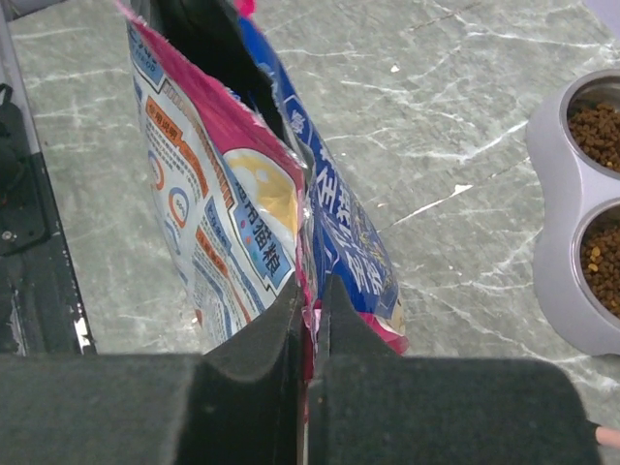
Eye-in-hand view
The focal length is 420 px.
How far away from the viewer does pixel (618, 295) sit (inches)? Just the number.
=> 15.0
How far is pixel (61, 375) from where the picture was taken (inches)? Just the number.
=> 1.3
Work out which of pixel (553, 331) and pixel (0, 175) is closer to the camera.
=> pixel (553, 331)
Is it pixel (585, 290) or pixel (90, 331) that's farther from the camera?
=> pixel (90, 331)
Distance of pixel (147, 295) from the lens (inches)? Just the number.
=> 17.7
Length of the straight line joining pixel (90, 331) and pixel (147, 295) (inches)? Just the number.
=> 2.6
